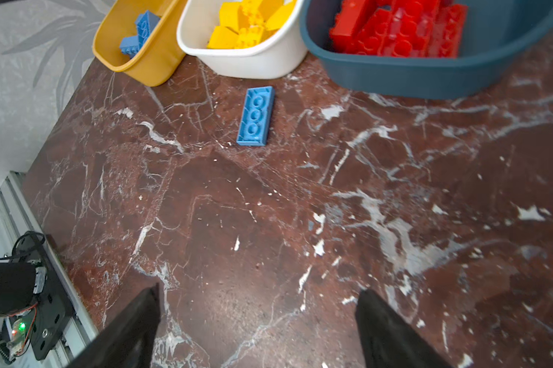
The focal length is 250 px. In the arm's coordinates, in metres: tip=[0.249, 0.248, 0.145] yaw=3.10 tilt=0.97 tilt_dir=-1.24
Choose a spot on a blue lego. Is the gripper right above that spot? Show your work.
Blue lego: at (259, 97)
Spot straight below the gripper: (330, 284)
Error right in the image: about -0.054 m
Error up in the image: about 0.182 m
Image right, in the arm's axes = (cos(yaw), sin(yaw)) = (cos(3.10), sin(3.10)) = (-0.999, 0.042)
Image up, in the arm's axes = (-sin(yaw), cos(yaw)) = (-0.042, -0.999)
Move = error right * image right + error up * image up = -0.054 * (-0.999, 0.042) + 0.182 * (-0.042, -0.999) = (0.046, -0.184) m
Target = tip + move = (0.249, 0.248) + (0.046, -0.184) = (0.295, 0.064) m
Length of the move = sqrt(0.046^2 + (-0.184)^2) = 0.190 m
Lined up (within 0.02 m)? 0.190 >= 0.02, so no
